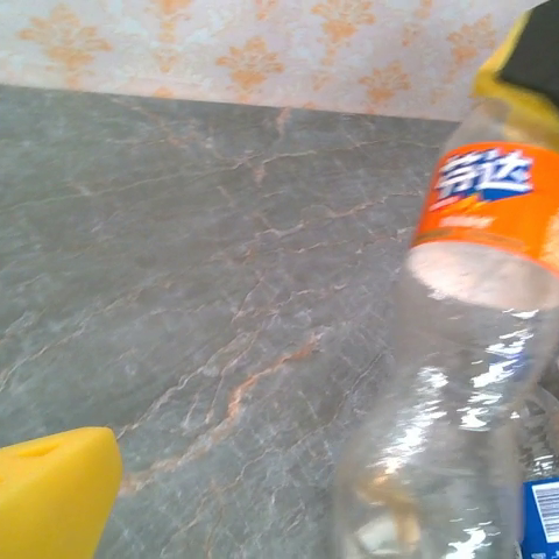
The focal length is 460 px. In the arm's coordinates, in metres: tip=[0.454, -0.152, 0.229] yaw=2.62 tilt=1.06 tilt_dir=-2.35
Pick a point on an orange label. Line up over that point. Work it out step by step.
Orange label: at (497, 223)
Going straight down, the gripper lands at: (201, 522)
Error right in the picture ≈ 0.070 m
Error up in the picture ≈ 0.091 m
Picture right, in the arm's axes = (cos(yaw), sin(yaw)) = (cos(2.62), sin(2.62)) = (-0.867, 0.498)
Picture up, in the arm's axes = (-sin(yaw), cos(yaw)) = (-0.498, -0.867)
Move = error right * picture right + error up * picture up = 0.070 * (-0.867, 0.498) + 0.091 * (-0.498, -0.867) = (-0.106, -0.044) m
Target = tip + move = (0.454, -0.152) + (-0.106, -0.044) = (0.348, -0.196) m
Distance to move = sqrt((-0.106)^2 + (-0.044)^2) = 0.115 m
Lined up before moving (within 0.02 m)? 0.115 >= 0.02, so no
